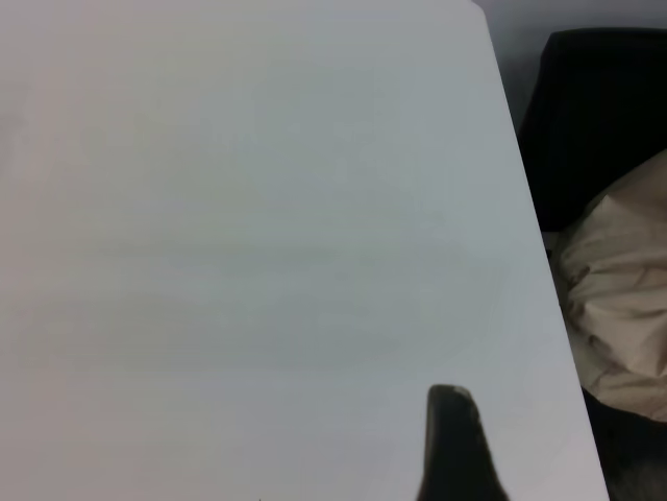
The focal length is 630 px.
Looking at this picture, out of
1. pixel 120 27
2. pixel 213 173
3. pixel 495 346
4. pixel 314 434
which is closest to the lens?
pixel 314 434

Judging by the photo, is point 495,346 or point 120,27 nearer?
point 495,346

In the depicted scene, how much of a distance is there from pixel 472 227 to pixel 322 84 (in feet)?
0.70

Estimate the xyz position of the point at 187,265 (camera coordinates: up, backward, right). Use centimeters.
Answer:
(-0.8, -52.2, -11.6)

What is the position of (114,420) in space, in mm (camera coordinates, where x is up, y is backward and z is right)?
(-116, -453, -151)

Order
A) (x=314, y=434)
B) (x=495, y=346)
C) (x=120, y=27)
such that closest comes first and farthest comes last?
(x=314, y=434)
(x=495, y=346)
(x=120, y=27)

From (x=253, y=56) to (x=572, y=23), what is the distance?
1.554 ft

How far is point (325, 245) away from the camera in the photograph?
545 millimetres

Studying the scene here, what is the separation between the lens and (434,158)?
0.61m

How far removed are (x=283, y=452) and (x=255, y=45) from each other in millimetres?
419

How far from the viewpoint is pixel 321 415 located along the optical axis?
0.47 metres

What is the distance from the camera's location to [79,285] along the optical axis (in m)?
0.50

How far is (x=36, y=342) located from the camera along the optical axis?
1.564ft

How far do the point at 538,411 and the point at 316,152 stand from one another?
0.30m

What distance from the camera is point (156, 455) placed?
0.44 m

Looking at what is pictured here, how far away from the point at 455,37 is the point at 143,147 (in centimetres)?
36.1

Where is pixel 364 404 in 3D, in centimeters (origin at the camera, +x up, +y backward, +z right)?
(-11.1, -47.6, 2.7)

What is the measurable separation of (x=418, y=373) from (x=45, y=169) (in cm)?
36.3

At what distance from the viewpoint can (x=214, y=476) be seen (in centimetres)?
44.0

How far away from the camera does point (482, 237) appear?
1.858 feet

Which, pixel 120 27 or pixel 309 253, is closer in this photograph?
pixel 309 253

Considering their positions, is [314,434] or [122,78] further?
[122,78]

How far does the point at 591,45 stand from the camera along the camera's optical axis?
2.661 ft
